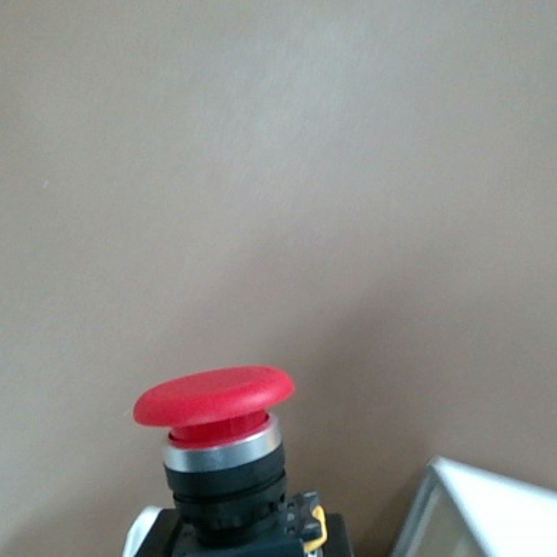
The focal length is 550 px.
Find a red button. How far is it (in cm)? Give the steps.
Position in the image: (209, 407)
Edges: (138, 423), (292, 392)
Size in pixels = sqrt((292 - 138)^2 + (423 - 392)^2) = 157 px
True size ≈ 3.7 cm
Depth = focal length * true size / size in pixels = 550 * 3.7 / 157 = 13.0 cm
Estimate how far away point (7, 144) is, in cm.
35.6
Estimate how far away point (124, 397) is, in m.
0.398
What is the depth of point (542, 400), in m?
0.403
